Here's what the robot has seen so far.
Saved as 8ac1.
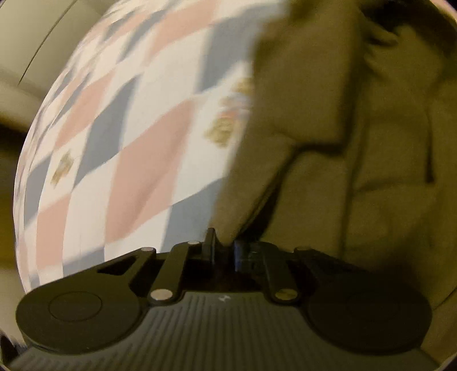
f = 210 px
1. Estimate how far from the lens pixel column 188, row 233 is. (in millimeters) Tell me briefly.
Estimated at 189 mm.
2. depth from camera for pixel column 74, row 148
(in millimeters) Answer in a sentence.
That's 330 mm.
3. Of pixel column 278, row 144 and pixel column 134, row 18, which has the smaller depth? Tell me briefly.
Closer: pixel column 278, row 144
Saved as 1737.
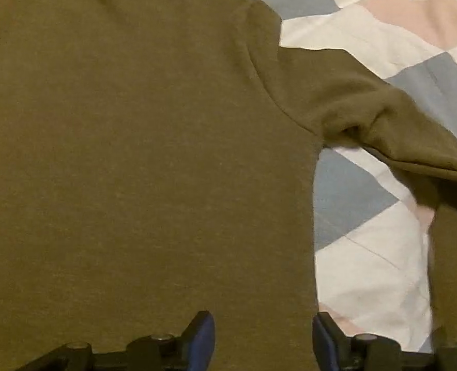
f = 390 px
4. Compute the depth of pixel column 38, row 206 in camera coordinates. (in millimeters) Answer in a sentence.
I'd estimate 250 mm.
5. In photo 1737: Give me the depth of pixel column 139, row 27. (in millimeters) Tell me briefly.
345 mm, roughly.
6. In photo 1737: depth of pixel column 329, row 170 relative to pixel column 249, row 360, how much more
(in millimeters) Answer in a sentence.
The gap is 69 mm.
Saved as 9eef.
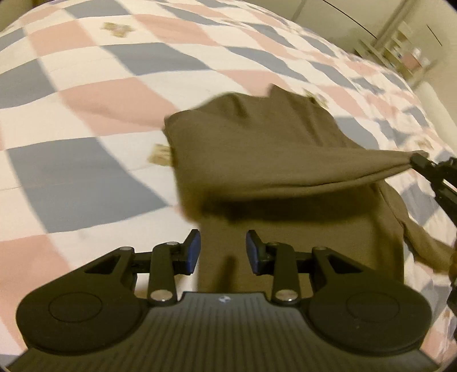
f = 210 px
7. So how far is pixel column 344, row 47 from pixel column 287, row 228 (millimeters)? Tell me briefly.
Around 2160 mm, point to point.
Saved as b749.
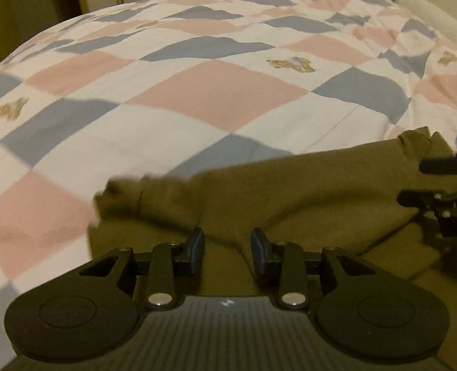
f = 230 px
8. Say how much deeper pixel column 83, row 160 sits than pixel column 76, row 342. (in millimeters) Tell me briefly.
Approximately 162 mm.
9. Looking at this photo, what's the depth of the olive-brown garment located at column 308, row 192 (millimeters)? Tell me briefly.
Estimated at 158 mm.
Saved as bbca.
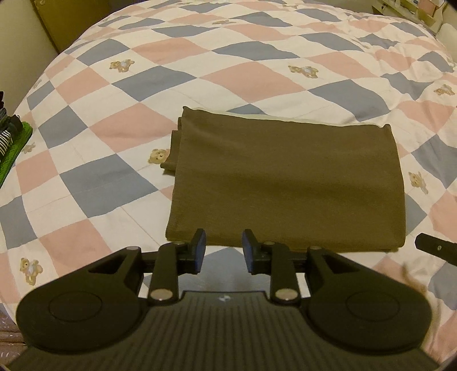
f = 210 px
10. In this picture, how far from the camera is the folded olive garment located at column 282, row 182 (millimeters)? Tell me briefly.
Estimated at 299 mm.
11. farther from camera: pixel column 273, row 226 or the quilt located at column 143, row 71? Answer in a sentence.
The quilt located at column 143, row 71 lies farther out.
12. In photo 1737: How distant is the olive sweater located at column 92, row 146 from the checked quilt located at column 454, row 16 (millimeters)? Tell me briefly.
Around 474 mm, point to point.
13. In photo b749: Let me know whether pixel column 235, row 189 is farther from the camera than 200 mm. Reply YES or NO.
NO
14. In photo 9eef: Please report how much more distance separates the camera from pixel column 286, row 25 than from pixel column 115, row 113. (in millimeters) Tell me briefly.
463 mm.
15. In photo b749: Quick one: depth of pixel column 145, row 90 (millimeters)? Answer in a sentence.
I'd estimate 254 mm.
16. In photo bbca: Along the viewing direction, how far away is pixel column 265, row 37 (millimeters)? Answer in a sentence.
Pixel column 265, row 37 sits about 523 mm away.
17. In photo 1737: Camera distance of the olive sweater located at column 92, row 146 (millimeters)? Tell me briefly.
About 279 mm.
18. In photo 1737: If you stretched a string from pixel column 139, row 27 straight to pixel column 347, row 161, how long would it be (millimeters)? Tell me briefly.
Roughly 231 mm.
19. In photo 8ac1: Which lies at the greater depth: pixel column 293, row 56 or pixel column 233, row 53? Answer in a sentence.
Pixel column 233, row 53 is farther.
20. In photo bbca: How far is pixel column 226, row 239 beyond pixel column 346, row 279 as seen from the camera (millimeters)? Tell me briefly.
Roughly 212 mm.
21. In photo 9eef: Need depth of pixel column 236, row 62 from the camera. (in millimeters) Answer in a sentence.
Its depth is about 393 mm.
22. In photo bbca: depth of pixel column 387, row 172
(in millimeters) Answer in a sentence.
Its depth is about 283 mm.
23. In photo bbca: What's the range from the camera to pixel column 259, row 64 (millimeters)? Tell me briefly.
Roughly 443 mm.
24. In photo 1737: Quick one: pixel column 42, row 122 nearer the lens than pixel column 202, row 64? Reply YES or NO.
YES
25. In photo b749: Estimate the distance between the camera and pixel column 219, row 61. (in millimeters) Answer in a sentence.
It's roughly 287 mm from the lens.
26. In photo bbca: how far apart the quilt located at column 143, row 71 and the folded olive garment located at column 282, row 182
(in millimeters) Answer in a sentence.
They're about 449 mm apart.
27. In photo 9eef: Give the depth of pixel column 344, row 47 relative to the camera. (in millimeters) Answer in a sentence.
That's 1526 mm.
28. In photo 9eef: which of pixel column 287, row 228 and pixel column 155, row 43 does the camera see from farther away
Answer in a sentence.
Pixel column 155, row 43 is the more distant one.
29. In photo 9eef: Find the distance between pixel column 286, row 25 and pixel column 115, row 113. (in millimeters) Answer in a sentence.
I'd say 858 mm.
